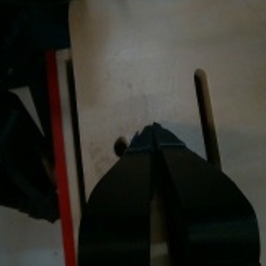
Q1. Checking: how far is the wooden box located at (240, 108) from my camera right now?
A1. Maybe 15.3 centimetres.

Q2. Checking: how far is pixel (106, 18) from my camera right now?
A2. Maybe 14.7 centimetres.

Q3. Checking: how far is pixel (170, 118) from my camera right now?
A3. Maybe 14.7 centimetres.

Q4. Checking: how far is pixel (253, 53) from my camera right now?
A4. Maybe 15.8 centimetres.

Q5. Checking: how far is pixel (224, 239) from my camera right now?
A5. Maybe 7.1 centimetres.

